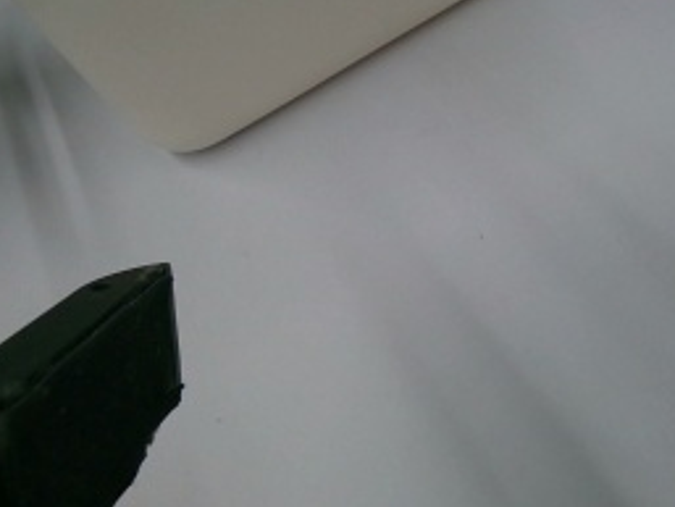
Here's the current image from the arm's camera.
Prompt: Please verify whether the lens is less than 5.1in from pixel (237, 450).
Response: no

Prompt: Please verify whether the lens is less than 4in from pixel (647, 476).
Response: no

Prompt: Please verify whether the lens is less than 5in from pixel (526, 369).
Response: no

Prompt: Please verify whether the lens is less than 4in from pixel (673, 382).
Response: no

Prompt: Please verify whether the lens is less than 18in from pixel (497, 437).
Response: yes

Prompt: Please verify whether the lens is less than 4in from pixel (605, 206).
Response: no

